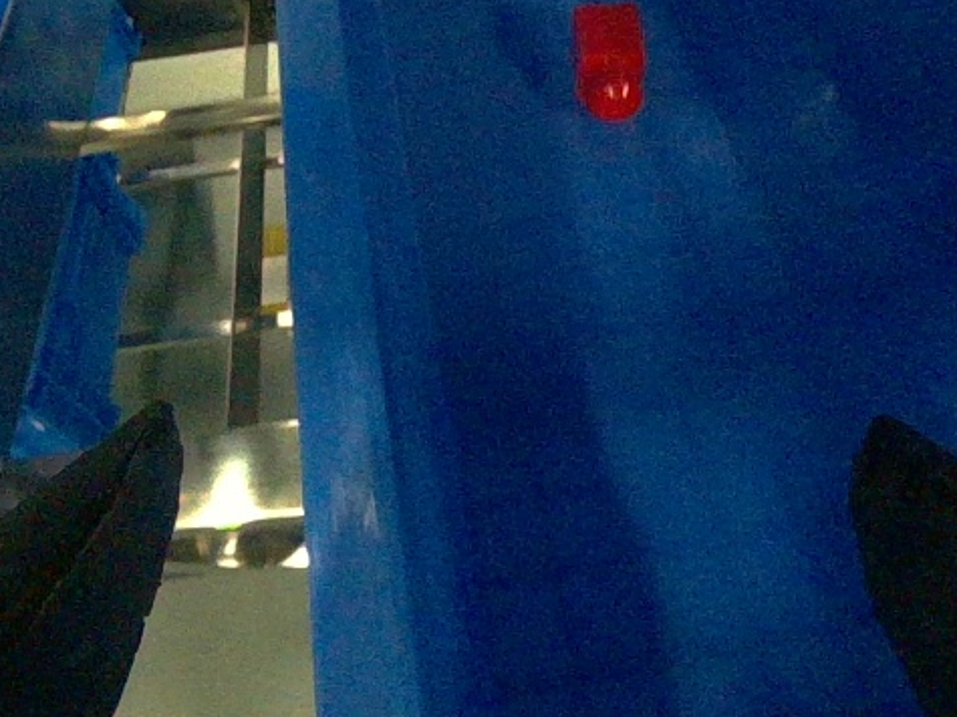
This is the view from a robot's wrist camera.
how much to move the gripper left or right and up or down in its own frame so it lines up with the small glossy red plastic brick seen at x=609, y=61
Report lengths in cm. It's 6.7 cm to the right and 4.7 cm down.
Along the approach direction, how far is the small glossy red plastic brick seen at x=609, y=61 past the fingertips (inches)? Approximately 12.2 in.
